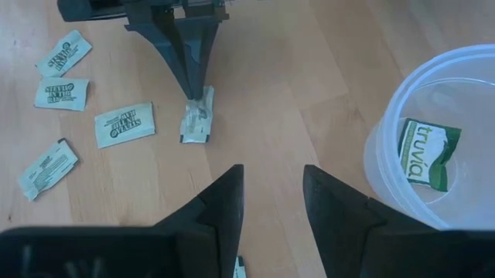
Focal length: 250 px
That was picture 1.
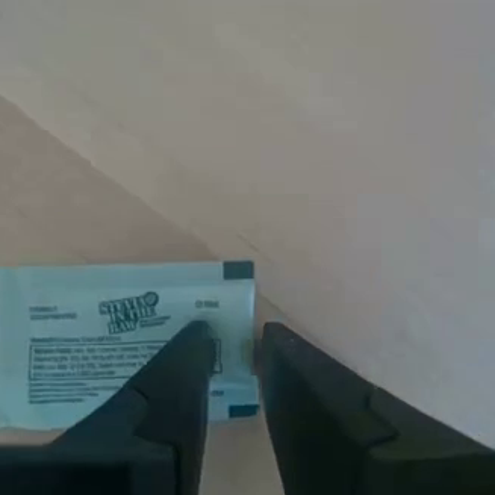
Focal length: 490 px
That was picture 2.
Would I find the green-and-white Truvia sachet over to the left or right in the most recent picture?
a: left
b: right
a
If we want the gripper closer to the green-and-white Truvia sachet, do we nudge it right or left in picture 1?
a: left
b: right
b
